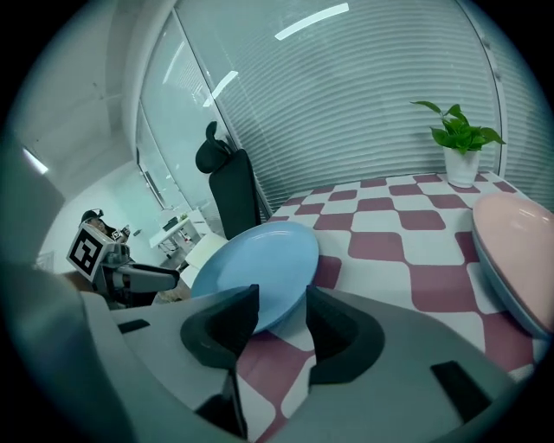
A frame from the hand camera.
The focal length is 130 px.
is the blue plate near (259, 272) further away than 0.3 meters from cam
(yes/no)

No.

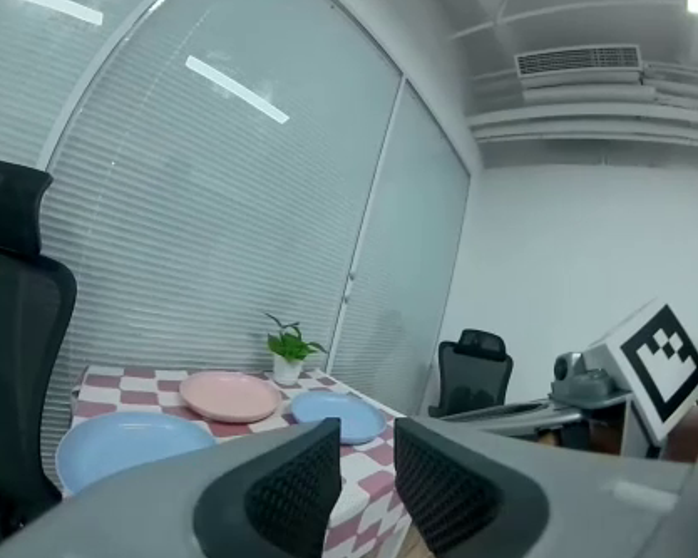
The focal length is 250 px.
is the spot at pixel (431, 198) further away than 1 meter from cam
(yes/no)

Yes.

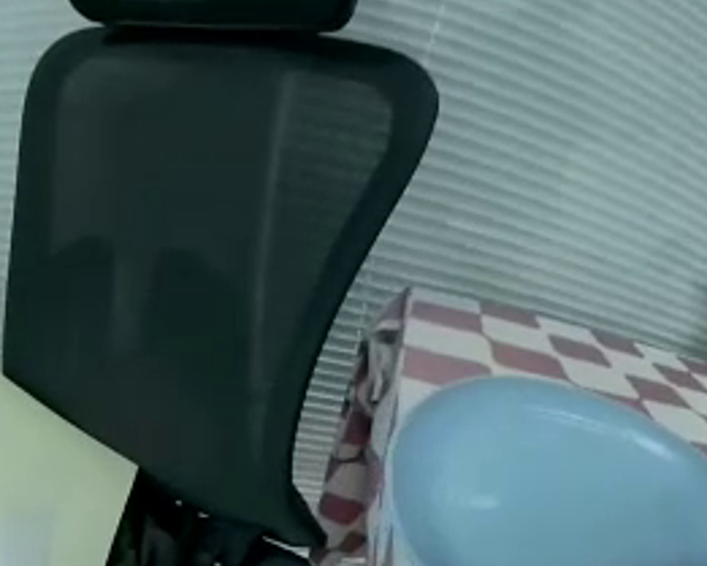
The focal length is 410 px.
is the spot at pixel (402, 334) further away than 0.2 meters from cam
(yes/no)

Yes.

